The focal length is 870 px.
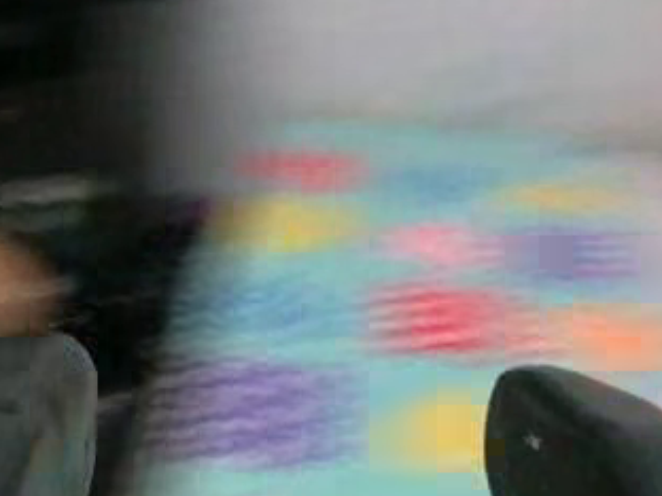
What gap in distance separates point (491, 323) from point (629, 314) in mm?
155

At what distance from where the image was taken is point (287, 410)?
69.3 centimetres

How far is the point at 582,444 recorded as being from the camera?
0.263 feet

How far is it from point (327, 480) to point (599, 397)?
555mm

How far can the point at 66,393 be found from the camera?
0.08 m

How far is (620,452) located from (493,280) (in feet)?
2.86

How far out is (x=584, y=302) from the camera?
3.025 feet

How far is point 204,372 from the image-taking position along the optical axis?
0.72 metres

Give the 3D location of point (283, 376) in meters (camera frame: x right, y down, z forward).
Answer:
(-0.041, 0.109, 0.733)

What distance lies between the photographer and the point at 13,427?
0.07m

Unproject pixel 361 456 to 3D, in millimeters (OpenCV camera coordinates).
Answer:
(23, 158, 652)

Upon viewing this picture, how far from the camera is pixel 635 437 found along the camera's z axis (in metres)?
0.08

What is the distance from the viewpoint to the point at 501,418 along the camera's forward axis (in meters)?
0.10

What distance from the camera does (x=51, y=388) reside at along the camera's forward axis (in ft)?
0.26

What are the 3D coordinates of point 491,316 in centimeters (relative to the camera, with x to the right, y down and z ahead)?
(15.5, 6.9, 87.0)

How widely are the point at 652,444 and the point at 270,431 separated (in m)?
0.60

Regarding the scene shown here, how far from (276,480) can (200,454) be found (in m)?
0.06

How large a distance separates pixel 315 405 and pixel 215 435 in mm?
92
